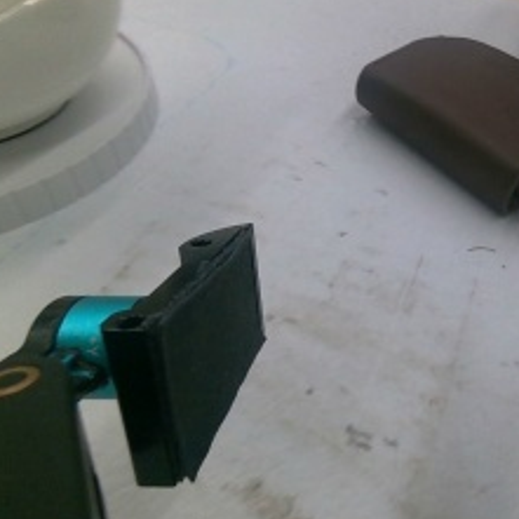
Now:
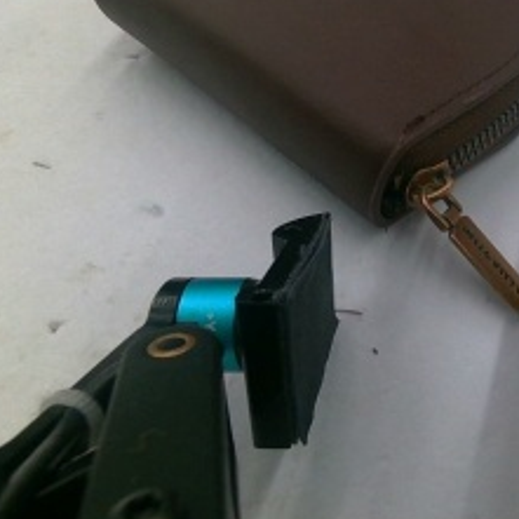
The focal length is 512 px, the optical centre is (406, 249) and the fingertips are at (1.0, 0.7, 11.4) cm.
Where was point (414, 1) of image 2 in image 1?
out of view
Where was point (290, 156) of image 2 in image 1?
[456, 175]
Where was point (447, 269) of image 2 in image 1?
out of view
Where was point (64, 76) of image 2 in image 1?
[322, 123]
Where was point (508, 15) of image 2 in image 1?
out of view
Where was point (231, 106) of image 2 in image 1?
[425, 148]
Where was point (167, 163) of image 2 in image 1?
[385, 172]
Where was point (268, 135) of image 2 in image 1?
[446, 163]
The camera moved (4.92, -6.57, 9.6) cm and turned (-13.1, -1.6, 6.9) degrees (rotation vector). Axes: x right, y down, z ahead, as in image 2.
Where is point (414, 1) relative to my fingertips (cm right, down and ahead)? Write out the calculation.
In image 1: out of view, so can't triangulate
Estimated depth ≈ 12.0 cm
Right of the camera = (x - centre x) * depth / focal length = (414 - 406) * 12.0 / 512 = 0.2 cm
Down from the camera = (y - centre y) * depth / focal length = (1 - 249) * 12.0 / 512 = -5.8 cm
Offset = (right, down, depth) - fingertips = (0.2, -5.8, 12.0) - (1.0, 0.7, 11.4) = (-0.8, -6.5, 0.6) cm
Between the fingers? no
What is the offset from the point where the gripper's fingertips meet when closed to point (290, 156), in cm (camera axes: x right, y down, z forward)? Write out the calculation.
In image 1: (456, 175)
Lens distortion: small
With the camera's turn undone = (456, 175) rotated by (13.1, 1.6, -6.9) degrees = (457, 42)
Parallax in x = 457 - 290 = 167 px
Pixels from centre = 457 - 406 = 51 px
Depth = (focal length * move right - pixels from centre * move ahead) / parallax = (512 * 4.92 - 51 * 9.6) / 167 = (2519.04 - 489.6) / 167 = 2029.44 / 167 = 12.2 cm
Right of the camera = (x - centre x) * depth / focal length = (290 - 406) * 12.2 / 512 = -2.8 cm
Down from the camera = (y - centre y) * depth / focal length = (156 - 249) * 12.2 / 512 = -2.2 cm
Offset = (right, down, depth) - fingertips = (-2.8, -2.2, 12.2) - (1.0, 0.7, 11.4) = (-3.8, -2.9, 0.8) cm
Between the fingers? no
